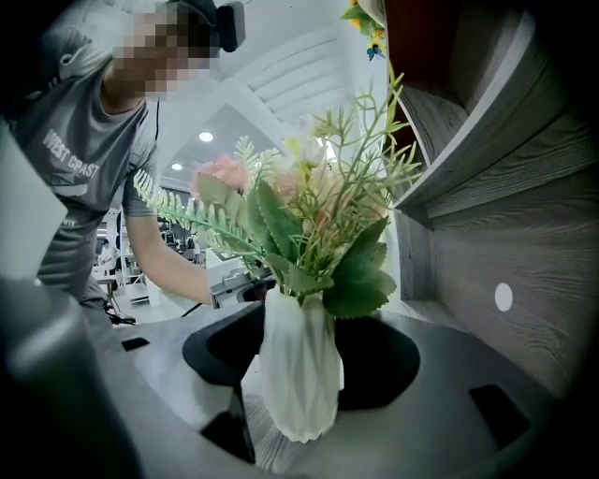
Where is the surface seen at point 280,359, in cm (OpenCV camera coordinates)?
(-1.2, 7.4, 7.0)

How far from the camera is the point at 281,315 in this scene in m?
0.080

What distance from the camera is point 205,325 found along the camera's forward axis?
0.175ft

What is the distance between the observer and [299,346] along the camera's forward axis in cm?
7.1

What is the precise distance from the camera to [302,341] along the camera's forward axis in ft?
0.236

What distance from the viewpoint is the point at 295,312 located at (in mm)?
78

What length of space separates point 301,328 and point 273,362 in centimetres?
3.0

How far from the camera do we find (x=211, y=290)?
172mm

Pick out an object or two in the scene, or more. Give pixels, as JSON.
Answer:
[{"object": "vase", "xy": [298, 375]}]

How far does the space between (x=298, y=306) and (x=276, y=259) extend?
3.1 cm

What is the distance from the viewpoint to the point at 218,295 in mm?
174

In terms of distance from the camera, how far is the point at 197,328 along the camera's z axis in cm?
5.0

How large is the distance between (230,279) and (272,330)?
0.440 ft

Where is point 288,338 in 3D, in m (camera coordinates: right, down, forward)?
(-0.007, 0.059, 0.073)
